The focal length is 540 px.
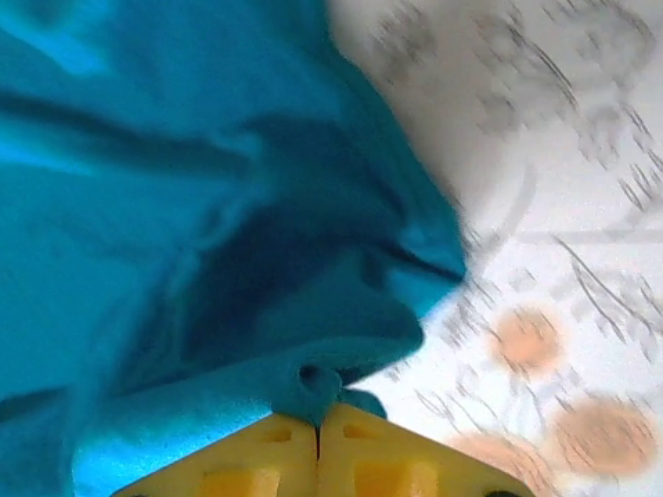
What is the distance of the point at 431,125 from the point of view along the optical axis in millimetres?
163

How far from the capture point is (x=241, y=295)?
192 mm

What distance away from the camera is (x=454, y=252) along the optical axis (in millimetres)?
170

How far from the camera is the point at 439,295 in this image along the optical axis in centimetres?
17.6

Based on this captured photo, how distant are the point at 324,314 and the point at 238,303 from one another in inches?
1.63

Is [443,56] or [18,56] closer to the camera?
[443,56]

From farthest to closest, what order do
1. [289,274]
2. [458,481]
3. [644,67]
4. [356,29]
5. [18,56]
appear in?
1. [18,56]
2. [289,274]
3. [356,29]
4. [644,67]
5. [458,481]

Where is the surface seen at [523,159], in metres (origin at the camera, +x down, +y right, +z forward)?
(-0.026, 0.055, 0.156)

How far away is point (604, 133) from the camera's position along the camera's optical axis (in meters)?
0.147

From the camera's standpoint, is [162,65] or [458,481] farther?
[162,65]

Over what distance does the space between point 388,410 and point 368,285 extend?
5.7 centimetres

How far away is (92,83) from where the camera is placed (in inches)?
7.70

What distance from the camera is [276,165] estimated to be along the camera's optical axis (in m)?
0.178

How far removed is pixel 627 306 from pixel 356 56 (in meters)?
0.109

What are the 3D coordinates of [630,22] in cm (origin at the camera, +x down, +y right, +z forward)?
(-5.7, 7.6, 13.7)

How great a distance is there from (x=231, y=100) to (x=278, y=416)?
0.407 ft

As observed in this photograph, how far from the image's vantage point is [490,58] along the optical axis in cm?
15.1

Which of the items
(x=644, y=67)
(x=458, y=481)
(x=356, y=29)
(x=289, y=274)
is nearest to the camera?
(x=458, y=481)

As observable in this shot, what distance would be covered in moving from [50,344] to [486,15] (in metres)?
0.230

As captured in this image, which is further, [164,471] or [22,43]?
[22,43]

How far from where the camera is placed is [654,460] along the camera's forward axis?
17.0cm

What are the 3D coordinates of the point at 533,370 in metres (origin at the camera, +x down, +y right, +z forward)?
(0.039, 0.064, 0.175)
